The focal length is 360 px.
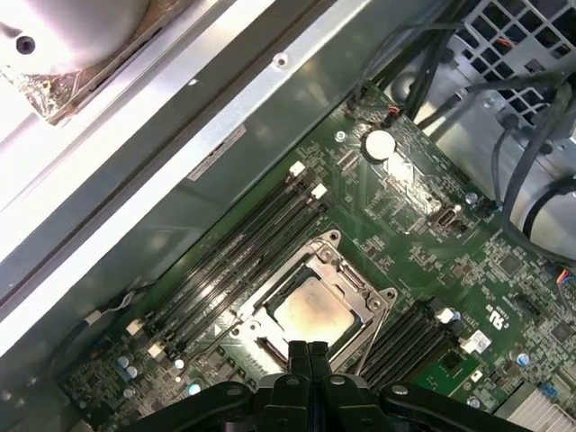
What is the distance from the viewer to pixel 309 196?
9.52 inches

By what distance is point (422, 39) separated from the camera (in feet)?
0.862

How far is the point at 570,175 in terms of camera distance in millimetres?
256

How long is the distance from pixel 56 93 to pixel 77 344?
0.183m

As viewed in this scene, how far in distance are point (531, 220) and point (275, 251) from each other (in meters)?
0.181

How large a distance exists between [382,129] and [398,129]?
1.1 centimetres

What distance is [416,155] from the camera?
0.249 meters

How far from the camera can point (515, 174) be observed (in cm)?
20.0

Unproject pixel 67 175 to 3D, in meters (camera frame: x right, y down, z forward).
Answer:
(-0.169, -0.035, 0.274)

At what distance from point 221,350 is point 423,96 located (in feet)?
0.756

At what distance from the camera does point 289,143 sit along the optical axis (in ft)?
0.756

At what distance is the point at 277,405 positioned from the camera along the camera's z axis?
0.098m

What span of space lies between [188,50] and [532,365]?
33.9cm

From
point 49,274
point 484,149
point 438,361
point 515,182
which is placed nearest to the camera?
point 49,274

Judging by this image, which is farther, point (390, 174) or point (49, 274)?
point (390, 174)

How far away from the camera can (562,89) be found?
0.185 m

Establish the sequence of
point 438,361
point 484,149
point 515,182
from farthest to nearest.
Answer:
point 484,149 → point 438,361 → point 515,182

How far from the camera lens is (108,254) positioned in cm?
10.1

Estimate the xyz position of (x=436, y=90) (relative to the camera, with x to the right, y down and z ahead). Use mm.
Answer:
(114, -98, 267)

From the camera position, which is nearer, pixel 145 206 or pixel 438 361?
pixel 145 206

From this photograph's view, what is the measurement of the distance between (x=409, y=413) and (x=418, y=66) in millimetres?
244

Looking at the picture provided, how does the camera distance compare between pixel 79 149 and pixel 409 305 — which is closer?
pixel 409 305

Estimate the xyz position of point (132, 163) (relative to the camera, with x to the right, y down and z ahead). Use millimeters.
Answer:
(-42, -16, 98)
